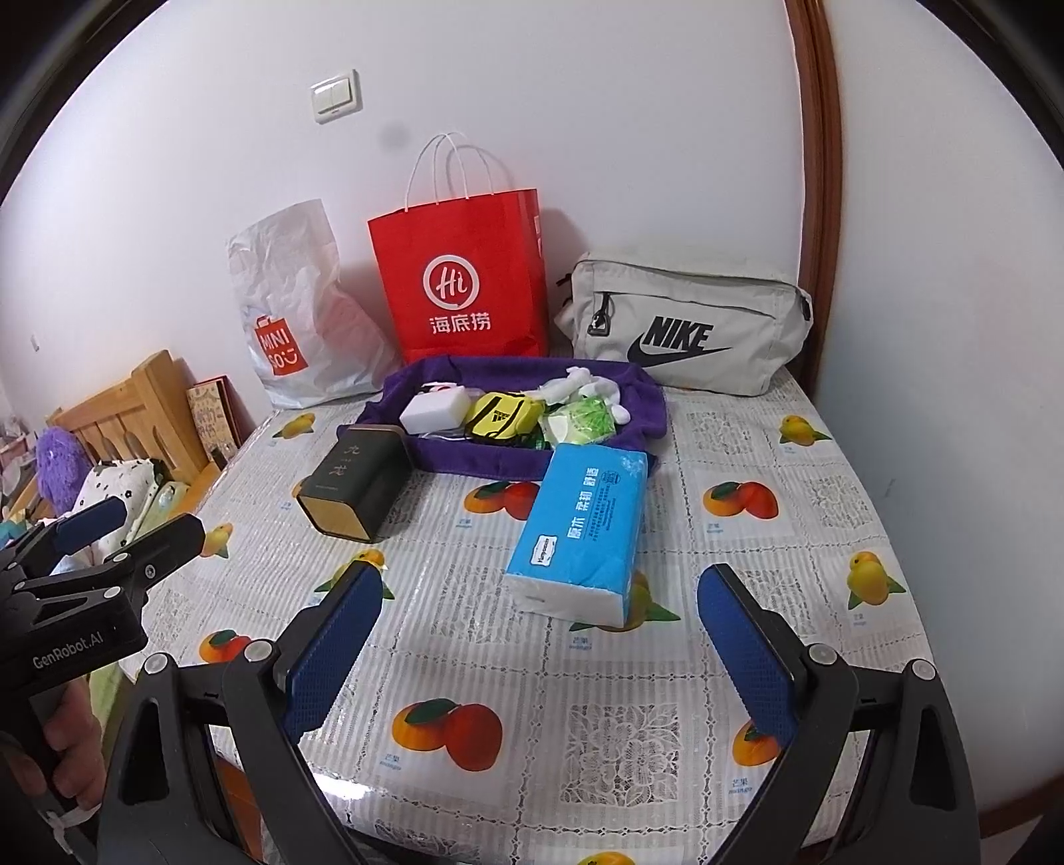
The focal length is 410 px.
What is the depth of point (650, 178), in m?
0.53
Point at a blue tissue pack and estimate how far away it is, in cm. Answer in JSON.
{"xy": [574, 557], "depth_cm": 28.6}
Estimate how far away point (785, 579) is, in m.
0.30
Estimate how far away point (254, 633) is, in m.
0.30
